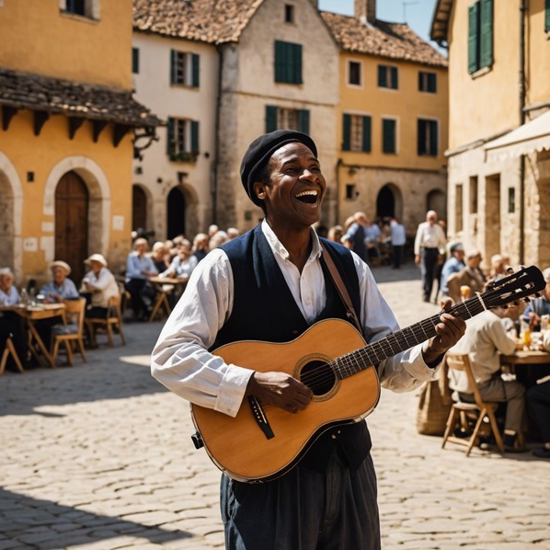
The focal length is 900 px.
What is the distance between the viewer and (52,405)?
1052 cm

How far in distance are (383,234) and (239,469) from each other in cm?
3311

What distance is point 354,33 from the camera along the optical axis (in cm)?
4031

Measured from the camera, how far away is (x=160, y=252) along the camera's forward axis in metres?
21.0

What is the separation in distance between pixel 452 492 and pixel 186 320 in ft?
14.7

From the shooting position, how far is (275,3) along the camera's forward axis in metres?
35.3

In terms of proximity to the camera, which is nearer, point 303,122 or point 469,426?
point 469,426

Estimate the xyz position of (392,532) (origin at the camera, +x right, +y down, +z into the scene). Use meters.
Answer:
(0.75, 1.65, 5.76)

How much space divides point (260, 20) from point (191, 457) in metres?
29.1

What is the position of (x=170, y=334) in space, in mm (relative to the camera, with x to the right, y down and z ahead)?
(-336, 191, 2897)

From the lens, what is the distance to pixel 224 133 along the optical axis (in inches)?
1350

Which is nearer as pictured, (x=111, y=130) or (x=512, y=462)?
(x=512, y=462)

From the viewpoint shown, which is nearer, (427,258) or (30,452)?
(30,452)

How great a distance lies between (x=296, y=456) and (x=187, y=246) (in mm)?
17667

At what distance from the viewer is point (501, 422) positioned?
8667 mm

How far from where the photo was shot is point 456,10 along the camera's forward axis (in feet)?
75.3

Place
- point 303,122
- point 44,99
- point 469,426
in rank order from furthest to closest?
point 303,122
point 44,99
point 469,426

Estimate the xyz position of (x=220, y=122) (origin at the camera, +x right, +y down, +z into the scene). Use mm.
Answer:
(-2080, -5775, 34422)

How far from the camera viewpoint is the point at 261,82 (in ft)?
115

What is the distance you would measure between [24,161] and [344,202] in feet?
73.4

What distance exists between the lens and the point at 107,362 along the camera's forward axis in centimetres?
1412

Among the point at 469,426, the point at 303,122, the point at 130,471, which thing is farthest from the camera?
the point at 303,122

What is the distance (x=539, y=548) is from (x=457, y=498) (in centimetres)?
118
